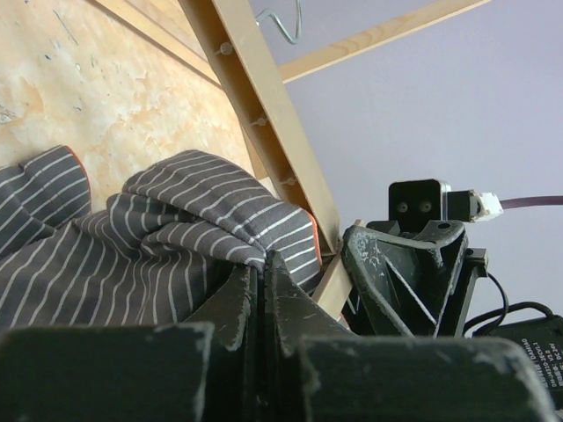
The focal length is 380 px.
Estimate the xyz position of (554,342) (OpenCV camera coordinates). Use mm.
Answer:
(174, 84, 250)

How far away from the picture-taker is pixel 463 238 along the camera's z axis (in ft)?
0.788

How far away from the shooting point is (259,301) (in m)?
0.096

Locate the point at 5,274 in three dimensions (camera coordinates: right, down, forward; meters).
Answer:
(-0.121, 0.028, 0.159)

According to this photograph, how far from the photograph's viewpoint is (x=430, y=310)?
0.207m

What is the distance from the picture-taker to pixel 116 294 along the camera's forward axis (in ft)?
0.487

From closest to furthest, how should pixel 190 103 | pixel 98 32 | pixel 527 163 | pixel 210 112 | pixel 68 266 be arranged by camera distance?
pixel 68 266
pixel 98 32
pixel 190 103
pixel 210 112
pixel 527 163

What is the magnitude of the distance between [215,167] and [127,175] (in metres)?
0.148

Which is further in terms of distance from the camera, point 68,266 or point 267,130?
point 68,266

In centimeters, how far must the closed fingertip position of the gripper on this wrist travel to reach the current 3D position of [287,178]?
3.3

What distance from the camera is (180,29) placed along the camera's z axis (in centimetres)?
44.8

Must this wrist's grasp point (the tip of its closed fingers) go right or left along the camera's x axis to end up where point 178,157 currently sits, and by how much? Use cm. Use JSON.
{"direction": "left", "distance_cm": 3.6}

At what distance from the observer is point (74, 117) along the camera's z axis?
0.236 metres

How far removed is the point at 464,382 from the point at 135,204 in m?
0.140

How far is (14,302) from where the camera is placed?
6.11 inches

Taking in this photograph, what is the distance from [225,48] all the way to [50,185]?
0.131 m

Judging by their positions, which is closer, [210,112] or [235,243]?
[235,243]

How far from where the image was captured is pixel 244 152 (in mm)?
549

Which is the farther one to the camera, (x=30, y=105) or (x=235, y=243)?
(x=30, y=105)

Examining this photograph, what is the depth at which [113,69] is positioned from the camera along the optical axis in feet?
0.963

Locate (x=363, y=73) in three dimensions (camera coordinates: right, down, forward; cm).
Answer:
(13.5, -22.8, 63.5)

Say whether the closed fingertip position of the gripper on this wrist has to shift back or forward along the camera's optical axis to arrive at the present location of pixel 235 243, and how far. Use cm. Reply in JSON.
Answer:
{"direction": "back", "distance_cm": 1.8}

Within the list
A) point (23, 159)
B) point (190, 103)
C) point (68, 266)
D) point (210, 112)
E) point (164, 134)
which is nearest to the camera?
point (68, 266)

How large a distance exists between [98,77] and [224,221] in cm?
20.6

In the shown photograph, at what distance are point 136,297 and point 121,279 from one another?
0.048 ft

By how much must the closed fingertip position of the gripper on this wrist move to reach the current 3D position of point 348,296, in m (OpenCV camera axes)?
(0.041, 0.023, 0.042)

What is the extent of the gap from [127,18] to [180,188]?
26.8 cm
